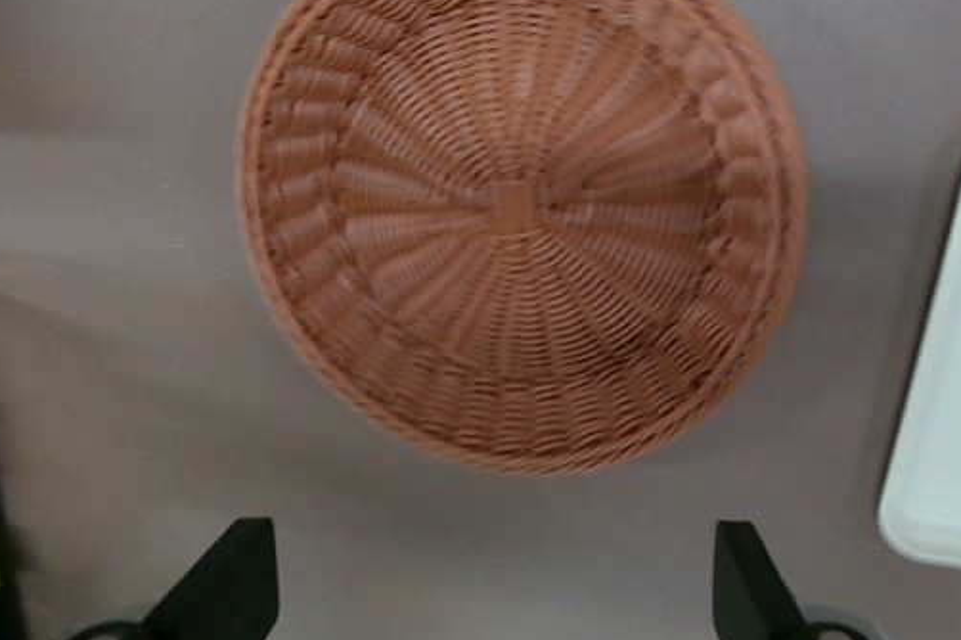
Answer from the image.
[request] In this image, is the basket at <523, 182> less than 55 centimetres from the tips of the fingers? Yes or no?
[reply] Yes
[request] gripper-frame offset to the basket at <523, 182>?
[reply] Left 0.5 centimetres / up 6.9 centimetres / forward 26.3 centimetres
